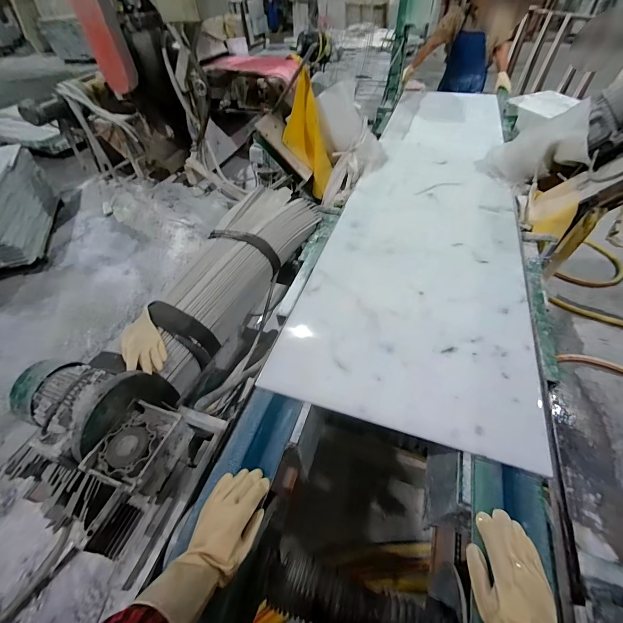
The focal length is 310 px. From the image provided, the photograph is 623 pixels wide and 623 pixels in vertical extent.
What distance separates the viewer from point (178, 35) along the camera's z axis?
2.04 meters

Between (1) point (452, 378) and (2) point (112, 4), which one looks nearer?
(1) point (452, 378)

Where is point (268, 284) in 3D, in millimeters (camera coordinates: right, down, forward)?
(-162, -102, 1160)

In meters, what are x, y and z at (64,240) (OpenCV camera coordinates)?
(-1.823, -0.524, 2.287)

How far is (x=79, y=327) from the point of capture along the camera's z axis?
1.77m

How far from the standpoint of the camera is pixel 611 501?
116.2 centimetres

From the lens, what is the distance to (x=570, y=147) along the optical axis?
3.533 ft

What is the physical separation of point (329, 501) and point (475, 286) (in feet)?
3.00

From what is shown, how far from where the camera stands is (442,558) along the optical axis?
69.4cm

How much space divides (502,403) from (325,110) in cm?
124.9

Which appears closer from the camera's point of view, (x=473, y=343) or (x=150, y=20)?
(x=473, y=343)

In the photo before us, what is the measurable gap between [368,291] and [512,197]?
0.78m

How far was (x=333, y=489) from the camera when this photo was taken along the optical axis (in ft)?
3.83

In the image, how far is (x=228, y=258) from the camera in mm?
1070

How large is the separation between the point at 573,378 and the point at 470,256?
108.5 cm

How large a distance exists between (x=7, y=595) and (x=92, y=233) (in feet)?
6.99

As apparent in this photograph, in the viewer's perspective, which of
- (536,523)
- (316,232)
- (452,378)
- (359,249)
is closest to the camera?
(536,523)

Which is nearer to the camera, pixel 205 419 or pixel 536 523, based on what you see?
pixel 536 523

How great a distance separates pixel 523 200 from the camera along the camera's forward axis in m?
1.21

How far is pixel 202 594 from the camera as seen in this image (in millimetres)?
422

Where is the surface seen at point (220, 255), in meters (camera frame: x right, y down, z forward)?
(-0.316, -0.194, 1.074)

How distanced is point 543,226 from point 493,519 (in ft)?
3.41

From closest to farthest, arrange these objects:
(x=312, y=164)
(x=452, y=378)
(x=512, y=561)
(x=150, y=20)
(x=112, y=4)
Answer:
(x=512, y=561) < (x=452, y=378) < (x=312, y=164) < (x=112, y=4) < (x=150, y=20)
